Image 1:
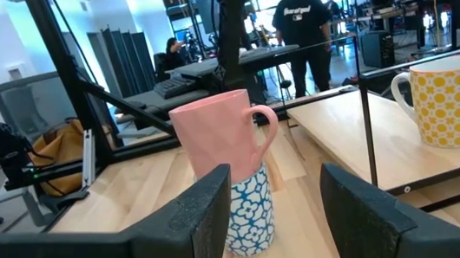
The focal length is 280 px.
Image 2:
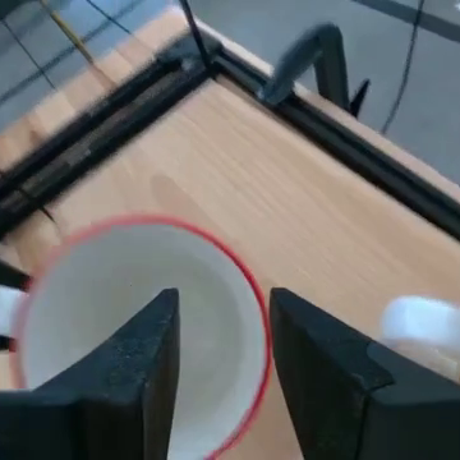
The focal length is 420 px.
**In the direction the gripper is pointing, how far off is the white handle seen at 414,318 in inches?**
Around 1.1 inches to go.

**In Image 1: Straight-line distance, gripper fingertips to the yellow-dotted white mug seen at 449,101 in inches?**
approx 12.9 inches

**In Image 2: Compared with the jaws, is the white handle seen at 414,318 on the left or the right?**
I'm going with right.

